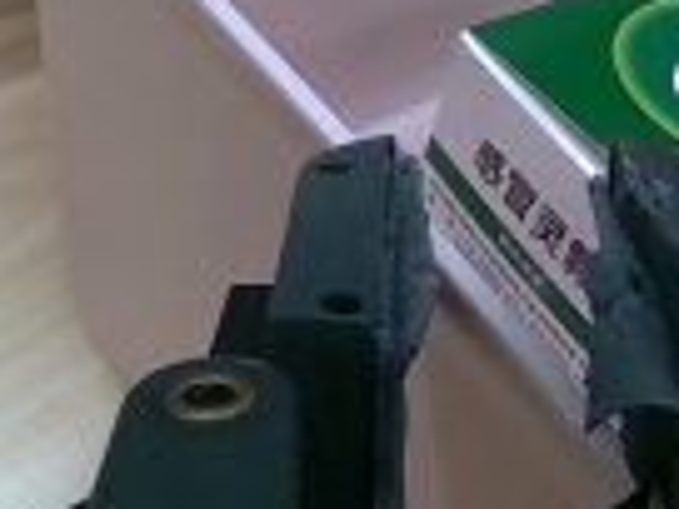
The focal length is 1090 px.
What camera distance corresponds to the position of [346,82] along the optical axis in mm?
263

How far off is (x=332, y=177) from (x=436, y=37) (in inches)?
7.21

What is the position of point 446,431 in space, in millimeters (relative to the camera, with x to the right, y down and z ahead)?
(11, 17, 108)

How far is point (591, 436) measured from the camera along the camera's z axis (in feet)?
0.282

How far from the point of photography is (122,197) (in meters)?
0.187

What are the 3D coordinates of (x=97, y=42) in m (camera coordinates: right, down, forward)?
(-0.036, -0.032, 0.165)

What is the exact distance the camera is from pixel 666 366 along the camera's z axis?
82mm

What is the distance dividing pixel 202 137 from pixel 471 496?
0.058 meters

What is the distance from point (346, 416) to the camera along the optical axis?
77 mm

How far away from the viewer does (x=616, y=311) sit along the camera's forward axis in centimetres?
8.9

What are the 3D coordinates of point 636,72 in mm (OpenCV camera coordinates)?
(57, -35, 202)

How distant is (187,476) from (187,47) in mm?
73

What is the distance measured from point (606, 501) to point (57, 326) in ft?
0.582

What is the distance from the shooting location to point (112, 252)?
0.664 feet

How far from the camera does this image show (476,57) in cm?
20.4

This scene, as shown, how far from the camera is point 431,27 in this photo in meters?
0.265

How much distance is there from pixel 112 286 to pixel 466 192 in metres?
0.073
